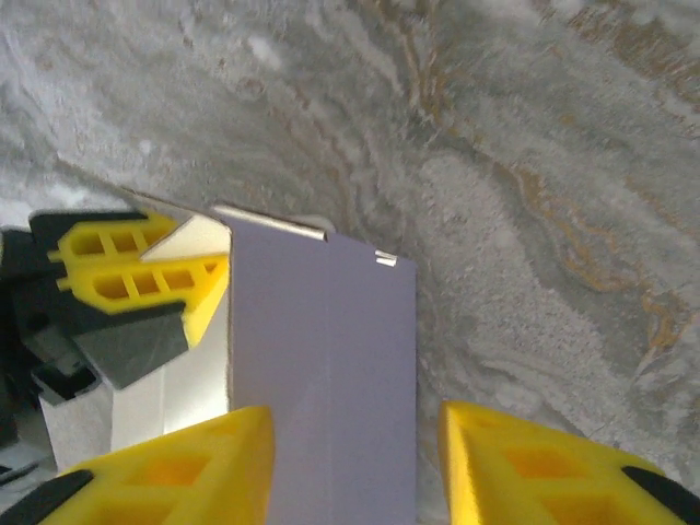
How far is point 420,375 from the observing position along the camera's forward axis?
0.261 m

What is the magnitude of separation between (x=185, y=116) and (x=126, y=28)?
0.090 metres

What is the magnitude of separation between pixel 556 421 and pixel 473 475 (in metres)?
0.200

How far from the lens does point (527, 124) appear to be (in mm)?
244

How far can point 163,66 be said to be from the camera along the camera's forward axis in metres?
0.314

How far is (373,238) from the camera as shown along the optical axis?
0.268 m

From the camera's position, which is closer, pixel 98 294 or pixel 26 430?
pixel 26 430

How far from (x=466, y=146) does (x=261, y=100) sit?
0.141 meters

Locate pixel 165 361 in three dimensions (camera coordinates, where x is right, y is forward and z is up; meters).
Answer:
(-0.075, 0.172, -0.040)

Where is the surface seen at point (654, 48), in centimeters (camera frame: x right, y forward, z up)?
(16.2, 22.7, 11.5)

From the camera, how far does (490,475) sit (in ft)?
0.209

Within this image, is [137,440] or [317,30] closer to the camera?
[317,30]

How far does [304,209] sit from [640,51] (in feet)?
0.689

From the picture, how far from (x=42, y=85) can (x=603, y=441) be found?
475mm

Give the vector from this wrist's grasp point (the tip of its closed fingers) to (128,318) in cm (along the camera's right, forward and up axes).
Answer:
(-7.5, 4.7, 1.7)

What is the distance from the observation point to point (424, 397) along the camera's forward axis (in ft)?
0.854

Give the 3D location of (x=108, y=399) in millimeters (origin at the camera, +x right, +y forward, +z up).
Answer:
(-188, 328, -106)

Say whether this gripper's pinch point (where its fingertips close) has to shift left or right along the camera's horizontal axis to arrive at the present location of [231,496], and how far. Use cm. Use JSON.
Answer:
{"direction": "left", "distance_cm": 2.0}

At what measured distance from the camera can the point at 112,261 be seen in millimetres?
149

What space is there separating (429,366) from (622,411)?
0.106 metres

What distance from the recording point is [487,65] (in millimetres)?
251

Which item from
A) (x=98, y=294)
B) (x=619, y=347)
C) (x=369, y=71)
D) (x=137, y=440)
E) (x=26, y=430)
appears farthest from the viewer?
(x=137, y=440)

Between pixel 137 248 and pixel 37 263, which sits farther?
pixel 137 248

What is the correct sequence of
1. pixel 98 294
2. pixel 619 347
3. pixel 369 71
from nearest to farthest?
pixel 98 294 < pixel 619 347 < pixel 369 71

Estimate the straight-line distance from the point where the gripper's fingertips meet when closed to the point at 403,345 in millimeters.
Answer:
150

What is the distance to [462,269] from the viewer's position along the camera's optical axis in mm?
254

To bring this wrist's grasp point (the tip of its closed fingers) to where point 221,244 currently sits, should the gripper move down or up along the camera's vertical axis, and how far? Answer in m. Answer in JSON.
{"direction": "up", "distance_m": 0.043}
